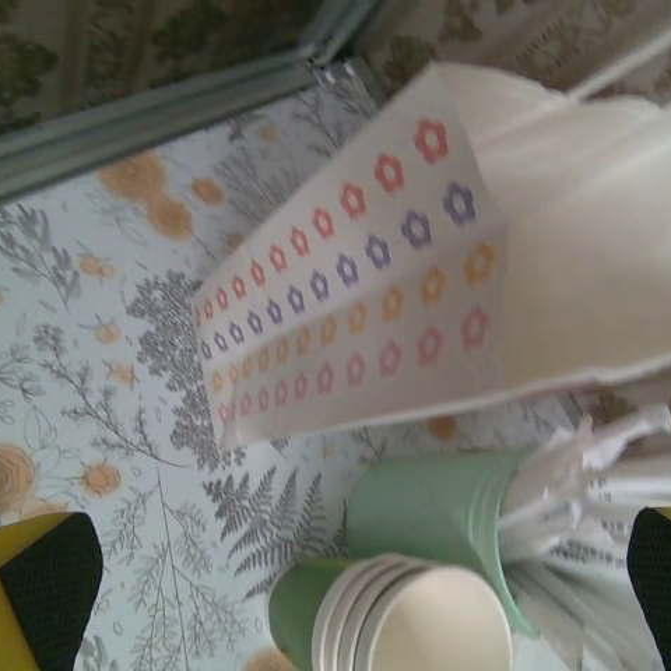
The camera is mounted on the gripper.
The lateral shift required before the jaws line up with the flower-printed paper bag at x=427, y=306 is 1.0 in to the right.
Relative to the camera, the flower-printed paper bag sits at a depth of 7.7 in.
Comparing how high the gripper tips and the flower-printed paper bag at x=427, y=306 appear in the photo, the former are lower.
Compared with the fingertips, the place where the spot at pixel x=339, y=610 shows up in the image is lower.
